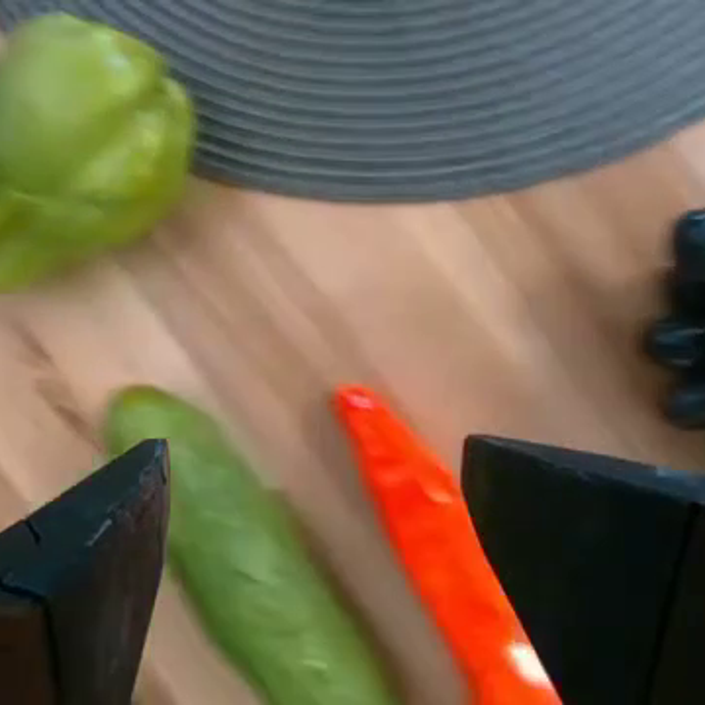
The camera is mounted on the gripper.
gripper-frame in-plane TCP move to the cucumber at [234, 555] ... Left by 0.019 m, then down by 0.072 m.
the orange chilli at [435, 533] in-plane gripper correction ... Right by 0.042 m, then down by 0.061 m.
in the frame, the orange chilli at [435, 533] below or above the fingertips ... Below.
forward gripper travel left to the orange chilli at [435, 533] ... 0.062 m.
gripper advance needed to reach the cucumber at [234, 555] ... 0.067 m.
